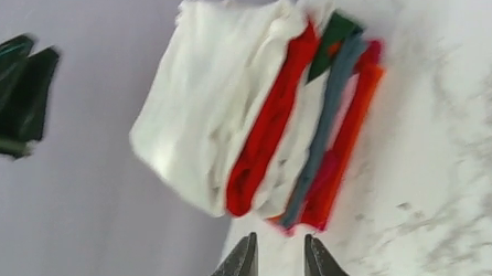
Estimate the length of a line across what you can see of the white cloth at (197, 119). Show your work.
True span: about 21.0 cm
Opposite edges: (169, 185), (247, 6)
Span in the image = sqrt((247 - 169)^2 + (185 - 6)^2) = 195 px
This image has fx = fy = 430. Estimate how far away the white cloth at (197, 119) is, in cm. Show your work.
Distance from the camera = focal length * true span / span in the image = 430 * 21.0 / 195 = 46.3 cm
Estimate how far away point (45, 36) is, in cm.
58.3
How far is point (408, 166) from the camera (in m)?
0.431
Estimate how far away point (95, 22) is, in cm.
60.8
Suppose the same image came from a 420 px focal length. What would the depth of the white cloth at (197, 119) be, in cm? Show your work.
Distance from the camera = focal length * true span / span in the image = 420 * 21.0 / 195 = 45.2 cm
